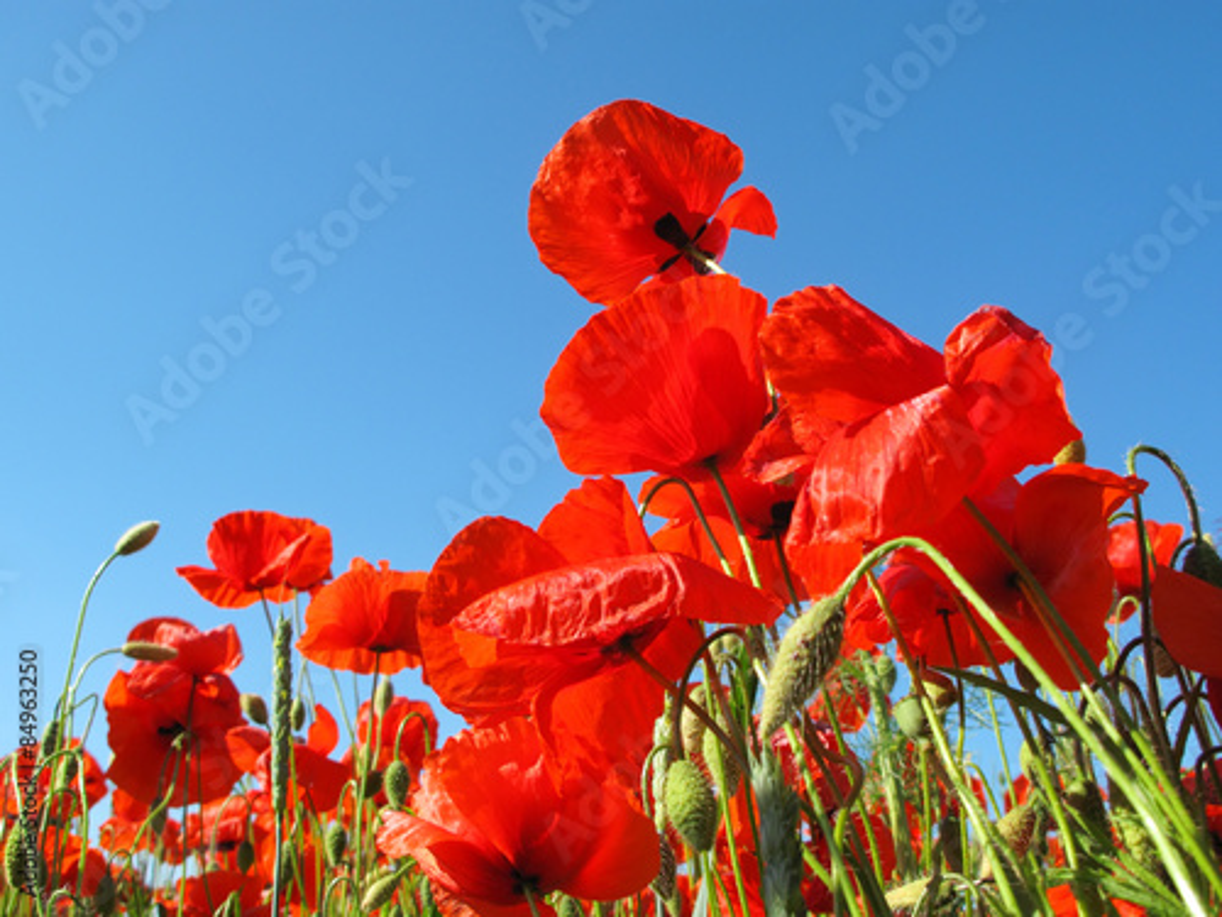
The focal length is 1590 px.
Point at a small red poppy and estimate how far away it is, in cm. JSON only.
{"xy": [639, 201], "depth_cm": 36.3}
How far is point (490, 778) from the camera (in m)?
0.321
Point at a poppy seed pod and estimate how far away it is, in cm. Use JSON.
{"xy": [802, 663], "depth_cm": 23.7}
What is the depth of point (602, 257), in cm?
37.5
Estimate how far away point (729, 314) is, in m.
0.305
